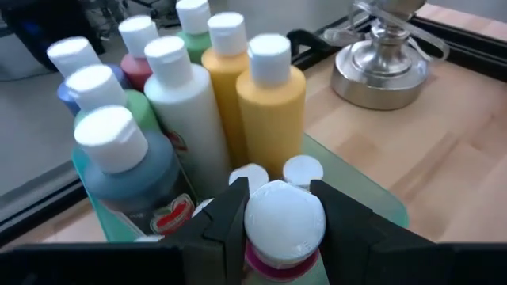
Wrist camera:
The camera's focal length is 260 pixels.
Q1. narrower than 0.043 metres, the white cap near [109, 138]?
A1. Yes.

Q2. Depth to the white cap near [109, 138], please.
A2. 4.6 inches.

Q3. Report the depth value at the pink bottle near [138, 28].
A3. 7.5 inches.

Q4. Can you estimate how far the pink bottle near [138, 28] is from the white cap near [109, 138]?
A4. 4.5 inches.

